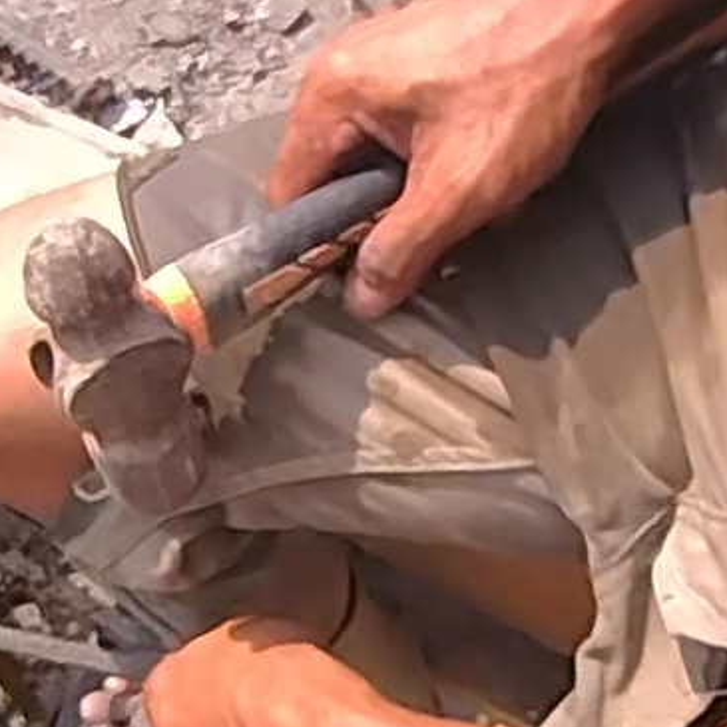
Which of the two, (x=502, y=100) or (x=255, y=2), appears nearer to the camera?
(x=502, y=100)

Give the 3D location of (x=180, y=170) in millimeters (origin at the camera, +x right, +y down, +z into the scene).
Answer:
(-70, -74, 463)

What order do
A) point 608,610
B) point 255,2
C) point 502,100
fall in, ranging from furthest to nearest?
point 255,2 → point 608,610 → point 502,100

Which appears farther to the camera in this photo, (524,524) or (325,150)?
(524,524)

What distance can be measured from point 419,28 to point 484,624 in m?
0.542

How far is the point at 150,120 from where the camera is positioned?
23.24 inches

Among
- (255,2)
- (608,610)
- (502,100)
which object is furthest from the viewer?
(255,2)

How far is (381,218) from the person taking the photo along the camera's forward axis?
0.411 m

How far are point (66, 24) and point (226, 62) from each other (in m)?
0.084

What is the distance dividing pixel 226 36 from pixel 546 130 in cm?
27.9

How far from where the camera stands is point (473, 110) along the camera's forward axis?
15.27 inches

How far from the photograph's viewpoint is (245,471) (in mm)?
458

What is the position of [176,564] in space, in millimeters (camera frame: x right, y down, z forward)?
(-77, 82, 498)

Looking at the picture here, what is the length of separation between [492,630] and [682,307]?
46.9 cm

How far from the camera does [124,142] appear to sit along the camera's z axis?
1.856ft

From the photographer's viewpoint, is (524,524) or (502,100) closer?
(502,100)

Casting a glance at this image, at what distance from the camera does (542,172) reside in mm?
395

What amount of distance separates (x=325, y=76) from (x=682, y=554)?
0.640 feet

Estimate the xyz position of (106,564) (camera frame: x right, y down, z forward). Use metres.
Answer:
(-0.108, 0.084, 0.507)

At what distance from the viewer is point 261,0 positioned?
63.1 cm

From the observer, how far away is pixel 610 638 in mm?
448

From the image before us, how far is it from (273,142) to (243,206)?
1.78 inches

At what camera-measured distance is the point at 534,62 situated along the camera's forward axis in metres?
0.384
